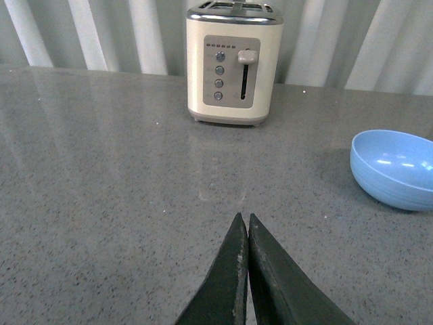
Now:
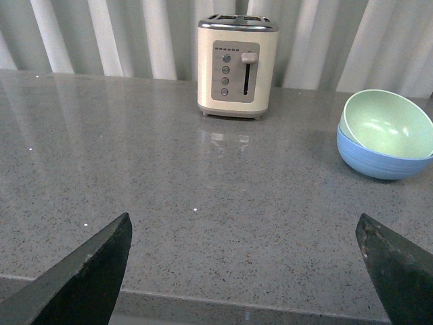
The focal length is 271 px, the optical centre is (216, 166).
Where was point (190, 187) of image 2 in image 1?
[173, 225]
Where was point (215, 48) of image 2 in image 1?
[207, 44]
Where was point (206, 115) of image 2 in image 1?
[198, 121]
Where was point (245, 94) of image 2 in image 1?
[242, 98]
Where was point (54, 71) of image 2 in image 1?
[31, 64]
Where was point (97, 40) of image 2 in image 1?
[77, 30]
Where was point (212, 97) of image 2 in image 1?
[204, 102]
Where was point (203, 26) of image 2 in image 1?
[192, 17]
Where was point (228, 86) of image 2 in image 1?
[222, 89]
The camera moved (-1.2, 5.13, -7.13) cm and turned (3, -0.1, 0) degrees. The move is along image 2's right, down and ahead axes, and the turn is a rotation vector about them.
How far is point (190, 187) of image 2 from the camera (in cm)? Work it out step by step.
In image 1: (173, 225)
Lens distortion: small
With the camera's turn undone = (173, 225) rotated by (-3, 0.1, 0) degrees = (173, 240)
Shift in y = 240 − 187 = 53 px
Pixels from centre = 240 − 166 = 74 px
Depth = (focal length × move down − pixels from centre × move ahead) ÷ shift = (271 × 5.13 − 74 × (-7.13)) ÷ 53 = (1390.23 − (-527.62)) ÷ 53 = 1917.85 ÷ 53 = 36.2 cm
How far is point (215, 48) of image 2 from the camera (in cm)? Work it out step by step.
In image 1: (207, 44)
Lens distortion: small
With the camera's turn undone = (207, 44) rotated by (-3, 0.1, 0) degrees = (208, 61)
Shift in y = 61 − 48 = 13 px
Pixels from centre = 61 − 166 = -105 px
Depth = (focal length × move down − pixels from centre × move ahead) ÷ shift = (271 × 5.13 − (-105) × (-7.13)) ÷ 13 = (1390.23 − 748.65) ÷ 13 = 641.58 ÷ 13 = 49.4 cm
